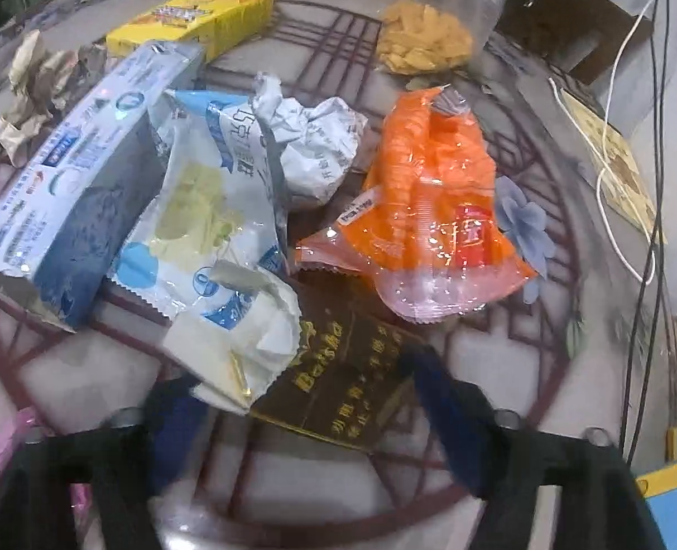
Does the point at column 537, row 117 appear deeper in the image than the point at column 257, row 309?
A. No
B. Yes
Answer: B. Yes
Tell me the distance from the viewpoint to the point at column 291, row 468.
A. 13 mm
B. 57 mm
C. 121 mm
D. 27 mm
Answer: C. 121 mm
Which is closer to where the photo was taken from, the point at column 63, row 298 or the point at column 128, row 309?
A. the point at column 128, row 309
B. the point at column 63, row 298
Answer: B. the point at column 63, row 298
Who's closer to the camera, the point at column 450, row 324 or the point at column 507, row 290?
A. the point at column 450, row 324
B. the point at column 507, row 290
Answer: B. the point at column 507, row 290
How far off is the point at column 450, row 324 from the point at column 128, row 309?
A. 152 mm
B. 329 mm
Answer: A. 152 mm
